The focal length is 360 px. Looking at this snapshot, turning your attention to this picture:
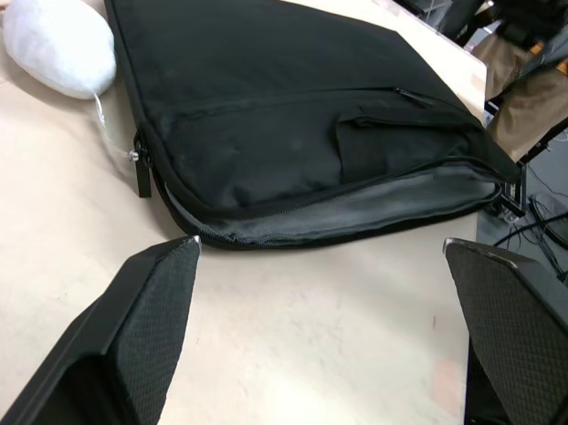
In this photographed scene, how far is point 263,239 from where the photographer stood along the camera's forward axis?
0.23 metres

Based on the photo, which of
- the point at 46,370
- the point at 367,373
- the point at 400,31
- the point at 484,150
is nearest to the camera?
the point at 46,370

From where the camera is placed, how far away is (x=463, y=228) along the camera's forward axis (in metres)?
0.33

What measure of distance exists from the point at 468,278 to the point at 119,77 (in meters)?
0.29

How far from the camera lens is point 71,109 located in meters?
0.26

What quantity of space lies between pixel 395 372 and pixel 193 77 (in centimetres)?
25.0

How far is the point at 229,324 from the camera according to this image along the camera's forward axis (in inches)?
7.99

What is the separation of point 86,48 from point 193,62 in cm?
7.5

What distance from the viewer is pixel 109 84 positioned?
269 mm

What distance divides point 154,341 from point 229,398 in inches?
5.14

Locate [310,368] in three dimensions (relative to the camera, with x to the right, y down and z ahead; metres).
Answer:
(0.015, 0.090, 0.204)

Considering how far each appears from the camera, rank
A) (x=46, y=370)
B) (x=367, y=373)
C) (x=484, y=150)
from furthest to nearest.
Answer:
(x=484, y=150) > (x=367, y=373) > (x=46, y=370)

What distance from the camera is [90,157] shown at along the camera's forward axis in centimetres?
23.4

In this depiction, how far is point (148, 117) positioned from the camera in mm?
236

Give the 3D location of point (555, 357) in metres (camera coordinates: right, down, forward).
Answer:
(0.047, 0.025, 0.061)

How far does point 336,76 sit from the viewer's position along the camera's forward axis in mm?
329

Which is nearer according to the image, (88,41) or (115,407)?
(115,407)

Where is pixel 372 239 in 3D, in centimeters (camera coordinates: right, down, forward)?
(6.9, 2.1, 28.0)

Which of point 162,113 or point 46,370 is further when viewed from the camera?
point 162,113

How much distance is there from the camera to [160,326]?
0.237ft

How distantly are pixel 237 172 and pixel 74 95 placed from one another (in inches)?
5.43

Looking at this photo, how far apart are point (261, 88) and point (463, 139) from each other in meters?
0.18

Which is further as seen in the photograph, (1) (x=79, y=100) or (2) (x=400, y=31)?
(2) (x=400, y=31)
